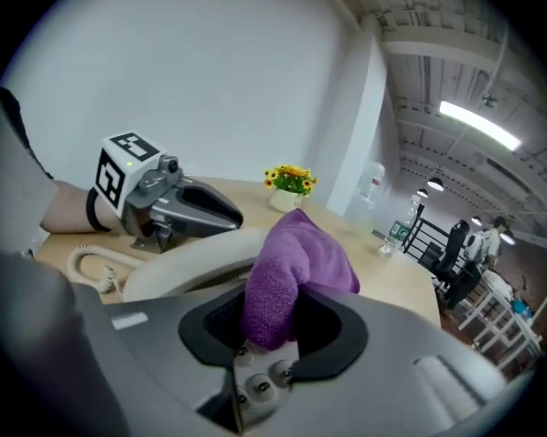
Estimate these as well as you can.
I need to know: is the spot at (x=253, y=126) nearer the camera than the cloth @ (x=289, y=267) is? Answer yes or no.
no
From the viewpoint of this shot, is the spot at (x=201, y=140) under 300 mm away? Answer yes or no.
no
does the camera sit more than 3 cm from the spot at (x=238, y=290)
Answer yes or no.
yes
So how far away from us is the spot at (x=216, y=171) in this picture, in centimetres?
The depth is 71.1 cm.
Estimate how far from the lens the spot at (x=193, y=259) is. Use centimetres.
Around 10.1 cm.
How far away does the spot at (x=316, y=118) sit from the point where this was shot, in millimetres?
Looks like 897 mm.
